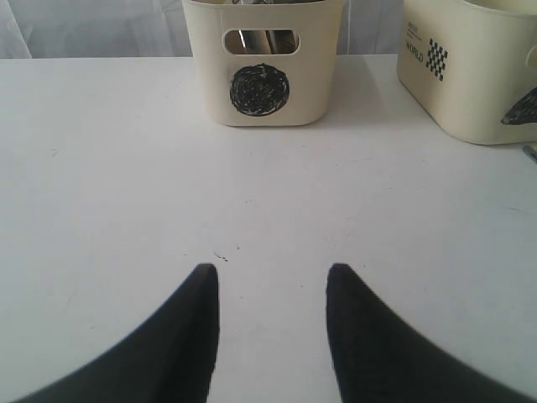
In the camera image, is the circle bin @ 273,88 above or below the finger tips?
above
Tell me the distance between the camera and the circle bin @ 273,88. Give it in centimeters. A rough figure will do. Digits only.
46
